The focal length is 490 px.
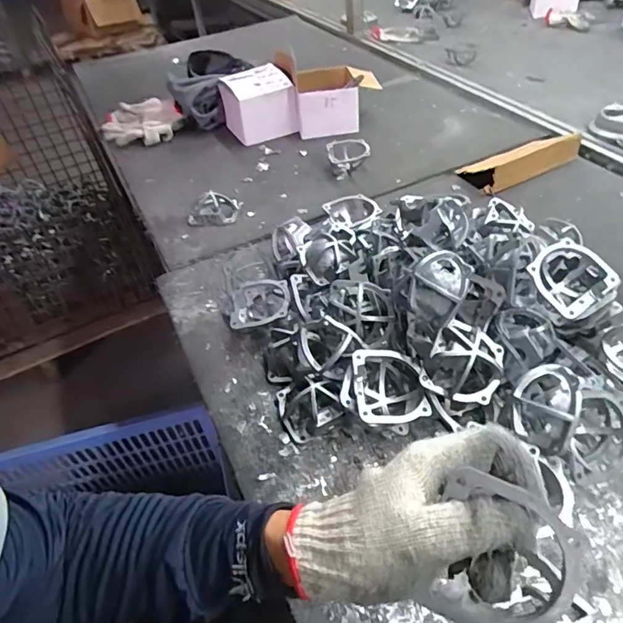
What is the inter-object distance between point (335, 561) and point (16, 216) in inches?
70.63

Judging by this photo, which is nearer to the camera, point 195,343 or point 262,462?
point 262,462

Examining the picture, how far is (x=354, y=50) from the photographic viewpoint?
144.0 centimetres

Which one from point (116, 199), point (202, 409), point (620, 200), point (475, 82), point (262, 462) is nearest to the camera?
point (262, 462)

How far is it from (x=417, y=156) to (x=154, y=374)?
1.151 metres

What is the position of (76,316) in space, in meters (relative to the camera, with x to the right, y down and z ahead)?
(-0.755, 0.017, 1.556)

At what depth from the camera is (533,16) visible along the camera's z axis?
1583 millimetres

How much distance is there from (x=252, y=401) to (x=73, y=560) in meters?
0.273

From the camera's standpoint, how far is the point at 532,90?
1.165m

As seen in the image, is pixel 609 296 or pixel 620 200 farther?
pixel 620 200

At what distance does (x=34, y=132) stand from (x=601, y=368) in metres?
2.083

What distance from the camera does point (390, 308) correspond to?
1.906 ft

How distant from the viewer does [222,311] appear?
2.274 feet

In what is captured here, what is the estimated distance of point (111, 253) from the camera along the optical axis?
1600mm

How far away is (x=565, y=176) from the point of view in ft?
2.869

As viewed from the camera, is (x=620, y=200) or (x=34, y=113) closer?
(x=620, y=200)

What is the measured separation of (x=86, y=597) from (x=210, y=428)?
711mm

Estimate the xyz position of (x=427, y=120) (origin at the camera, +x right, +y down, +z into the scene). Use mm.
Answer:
(250, -412, 1047)

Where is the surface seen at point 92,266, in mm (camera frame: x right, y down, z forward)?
(-711, -145, 1579)

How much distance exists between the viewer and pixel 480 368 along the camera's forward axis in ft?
1.787

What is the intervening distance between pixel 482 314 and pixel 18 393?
1.579 metres

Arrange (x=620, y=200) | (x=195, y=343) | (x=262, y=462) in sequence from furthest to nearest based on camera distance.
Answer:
(x=620, y=200) → (x=195, y=343) → (x=262, y=462)

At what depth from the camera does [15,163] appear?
1937 millimetres
